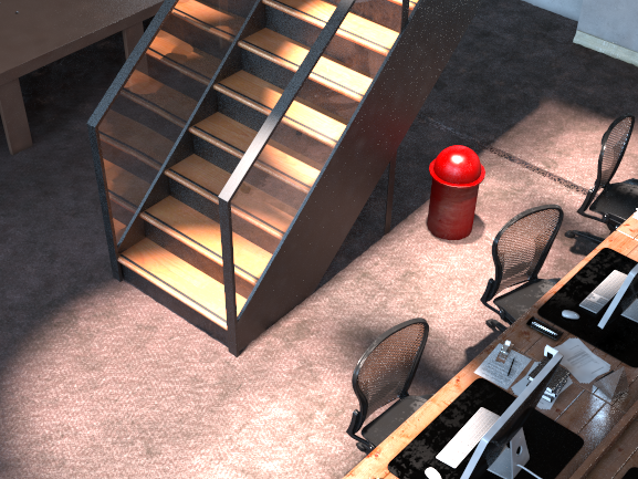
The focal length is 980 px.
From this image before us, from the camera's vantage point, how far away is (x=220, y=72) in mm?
6934

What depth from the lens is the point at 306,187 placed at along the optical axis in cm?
630

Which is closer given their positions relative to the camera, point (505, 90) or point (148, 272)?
point (148, 272)

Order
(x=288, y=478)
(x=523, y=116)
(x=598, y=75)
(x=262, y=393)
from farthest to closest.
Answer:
(x=598, y=75)
(x=523, y=116)
(x=262, y=393)
(x=288, y=478)

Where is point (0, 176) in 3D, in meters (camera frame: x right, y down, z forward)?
(-2.51, -0.49, 7.93)

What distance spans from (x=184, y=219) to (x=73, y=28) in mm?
2401

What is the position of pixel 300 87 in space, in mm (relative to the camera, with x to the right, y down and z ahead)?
(-105, -866, 5715)

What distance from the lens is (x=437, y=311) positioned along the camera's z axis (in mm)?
6822

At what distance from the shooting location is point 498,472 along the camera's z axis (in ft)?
15.8

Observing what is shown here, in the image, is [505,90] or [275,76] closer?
[275,76]

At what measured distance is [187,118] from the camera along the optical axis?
6892 millimetres

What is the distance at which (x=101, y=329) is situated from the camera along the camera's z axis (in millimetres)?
6634

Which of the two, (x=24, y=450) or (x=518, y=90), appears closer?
(x=24, y=450)

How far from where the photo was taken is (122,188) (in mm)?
6673

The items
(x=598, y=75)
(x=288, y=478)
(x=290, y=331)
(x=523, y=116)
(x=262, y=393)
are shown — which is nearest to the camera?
(x=288, y=478)

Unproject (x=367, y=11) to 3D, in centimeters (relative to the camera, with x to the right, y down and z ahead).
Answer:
(30, -136, 599)

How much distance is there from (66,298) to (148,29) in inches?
76.2

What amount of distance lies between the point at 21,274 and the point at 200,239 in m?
1.36

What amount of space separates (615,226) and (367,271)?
6.01 ft

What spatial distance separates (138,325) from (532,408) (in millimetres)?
3014

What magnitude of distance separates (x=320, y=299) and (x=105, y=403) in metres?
1.65

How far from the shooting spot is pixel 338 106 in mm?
6190

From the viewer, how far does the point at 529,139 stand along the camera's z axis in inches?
335
